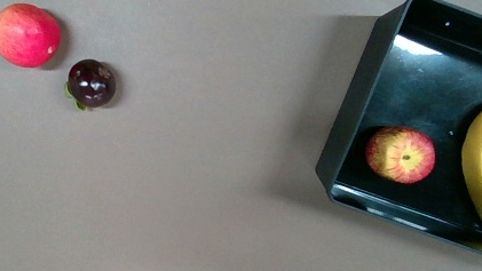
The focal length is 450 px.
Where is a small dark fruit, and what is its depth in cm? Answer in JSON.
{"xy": [92, 82], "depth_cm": 54.4}
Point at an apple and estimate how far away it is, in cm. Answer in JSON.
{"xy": [400, 151], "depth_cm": 52.6}
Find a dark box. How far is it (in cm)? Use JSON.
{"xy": [437, 60], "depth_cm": 56.8}
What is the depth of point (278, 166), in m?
0.60
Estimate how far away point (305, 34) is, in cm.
57.1
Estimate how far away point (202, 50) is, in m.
0.58
